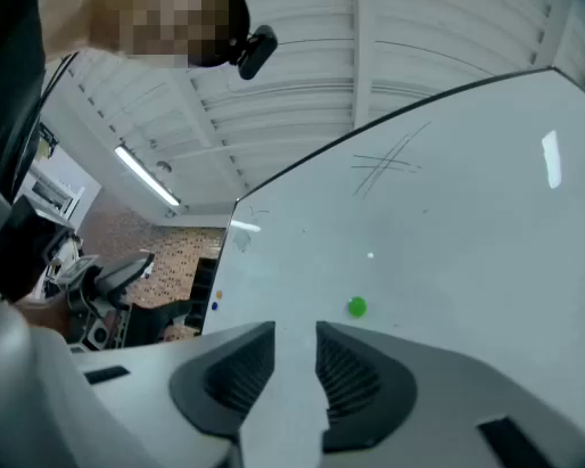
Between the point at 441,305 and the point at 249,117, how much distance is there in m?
1.89

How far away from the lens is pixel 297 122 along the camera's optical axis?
1.48 m

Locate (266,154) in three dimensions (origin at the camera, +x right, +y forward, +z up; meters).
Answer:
(-0.295, 1.862, 0.916)

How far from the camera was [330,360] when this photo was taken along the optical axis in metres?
0.08

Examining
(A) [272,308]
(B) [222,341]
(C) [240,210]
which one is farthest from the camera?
(C) [240,210]

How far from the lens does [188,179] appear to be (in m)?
2.34

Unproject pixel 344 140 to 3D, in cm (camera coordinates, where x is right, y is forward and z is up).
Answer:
(13.9, 42.1, 25.3)

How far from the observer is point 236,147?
154.7 cm

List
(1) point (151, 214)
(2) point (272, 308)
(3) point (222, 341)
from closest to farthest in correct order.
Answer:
(3) point (222, 341) → (2) point (272, 308) → (1) point (151, 214)

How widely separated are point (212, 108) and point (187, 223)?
7.076ft

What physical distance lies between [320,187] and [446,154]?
0.28 m

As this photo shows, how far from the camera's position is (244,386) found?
0.230ft

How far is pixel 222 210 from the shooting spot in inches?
112.82

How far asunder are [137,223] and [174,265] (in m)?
1.81

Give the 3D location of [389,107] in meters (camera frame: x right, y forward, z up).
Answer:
(0.859, 1.200, 1.124)

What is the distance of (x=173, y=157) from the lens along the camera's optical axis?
5.918 feet

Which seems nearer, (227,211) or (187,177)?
(187,177)

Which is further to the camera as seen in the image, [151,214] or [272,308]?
[151,214]

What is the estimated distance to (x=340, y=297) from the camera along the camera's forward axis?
0.26 metres

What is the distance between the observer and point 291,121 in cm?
146.6

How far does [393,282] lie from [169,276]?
3260 millimetres
